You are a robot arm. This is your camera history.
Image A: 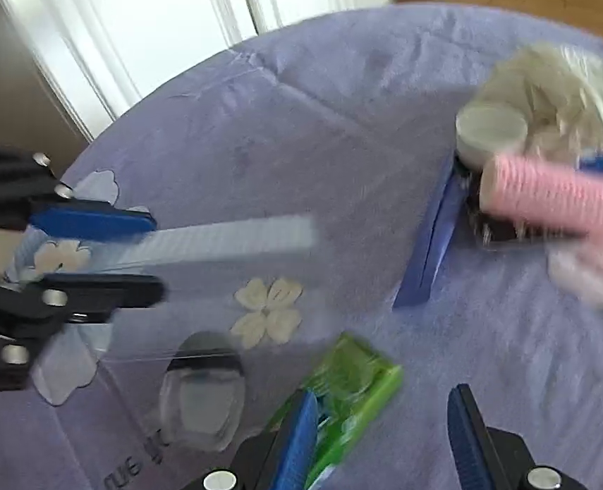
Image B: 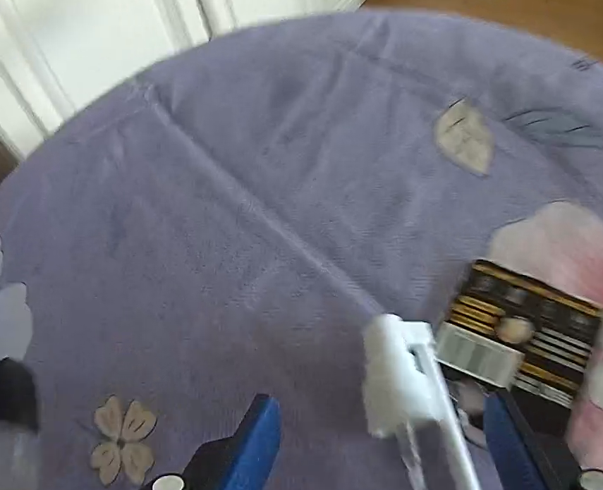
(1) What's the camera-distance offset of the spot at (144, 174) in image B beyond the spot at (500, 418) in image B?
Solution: 137 mm
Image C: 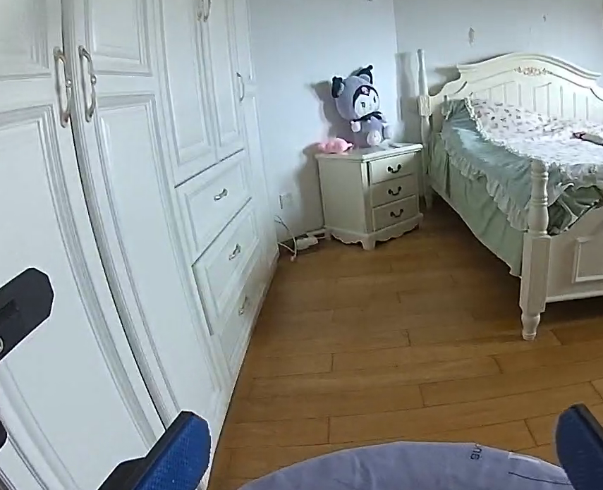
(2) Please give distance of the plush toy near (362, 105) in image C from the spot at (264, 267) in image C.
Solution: 1279 mm
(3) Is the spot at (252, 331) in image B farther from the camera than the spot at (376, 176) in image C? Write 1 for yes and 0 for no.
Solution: 0
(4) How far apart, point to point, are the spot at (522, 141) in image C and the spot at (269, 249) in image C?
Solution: 1636 mm
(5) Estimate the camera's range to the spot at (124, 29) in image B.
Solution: 574 mm
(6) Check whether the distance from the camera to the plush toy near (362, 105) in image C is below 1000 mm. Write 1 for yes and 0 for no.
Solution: 0
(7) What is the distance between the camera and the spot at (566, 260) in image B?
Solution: 145 mm
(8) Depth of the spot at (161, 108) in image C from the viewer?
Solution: 1086 mm
